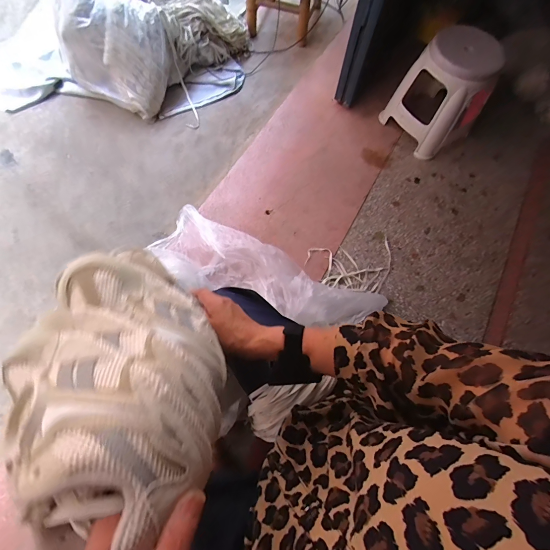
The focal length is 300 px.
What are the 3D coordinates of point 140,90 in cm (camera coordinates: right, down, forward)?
(-52.1, -71.4, 117.7)

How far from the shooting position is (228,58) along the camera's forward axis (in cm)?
138.6

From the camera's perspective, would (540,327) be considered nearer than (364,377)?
No

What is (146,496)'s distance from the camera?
0.604 feet

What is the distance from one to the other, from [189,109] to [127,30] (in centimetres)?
31.5

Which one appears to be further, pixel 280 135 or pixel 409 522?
pixel 280 135

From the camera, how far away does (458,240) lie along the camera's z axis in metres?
1.134

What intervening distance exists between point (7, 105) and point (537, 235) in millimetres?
2193

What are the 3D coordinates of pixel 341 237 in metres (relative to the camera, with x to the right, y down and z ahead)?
(0.234, -0.134, 1.074)

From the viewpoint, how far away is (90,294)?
11.85 inches

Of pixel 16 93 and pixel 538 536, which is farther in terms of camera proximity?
pixel 16 93

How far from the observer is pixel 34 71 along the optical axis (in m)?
1.293

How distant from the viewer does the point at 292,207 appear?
1.096m

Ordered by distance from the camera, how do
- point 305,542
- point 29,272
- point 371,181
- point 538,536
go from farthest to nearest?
point 371,181
point 29,272
point 305,542
point 538,536

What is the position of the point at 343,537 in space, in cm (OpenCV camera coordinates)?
(5.4, 21.0, 24.3)

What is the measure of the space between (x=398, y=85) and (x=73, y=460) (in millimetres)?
1431

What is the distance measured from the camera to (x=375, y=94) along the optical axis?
1.248 metres

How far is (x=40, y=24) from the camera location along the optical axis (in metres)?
1.429

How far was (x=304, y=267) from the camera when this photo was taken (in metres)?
1.008

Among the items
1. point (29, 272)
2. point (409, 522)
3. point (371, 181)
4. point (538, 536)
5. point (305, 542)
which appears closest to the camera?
point (538, 536)

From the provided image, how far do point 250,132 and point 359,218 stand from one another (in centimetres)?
58.7

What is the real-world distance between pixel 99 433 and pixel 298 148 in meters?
1.213

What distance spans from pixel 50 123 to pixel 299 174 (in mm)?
1052
